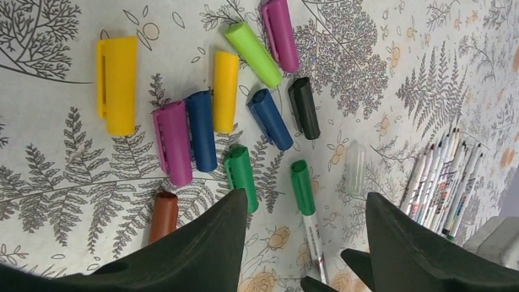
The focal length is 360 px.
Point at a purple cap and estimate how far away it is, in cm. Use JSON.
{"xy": [276, 13], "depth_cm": 19.3}
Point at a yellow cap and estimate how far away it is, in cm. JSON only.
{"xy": [116, 48], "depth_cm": 14.4}
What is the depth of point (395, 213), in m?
0.11
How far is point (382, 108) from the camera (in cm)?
30.9
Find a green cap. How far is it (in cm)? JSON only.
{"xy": [300, 172], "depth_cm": 24.3}
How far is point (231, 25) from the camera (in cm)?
18.7
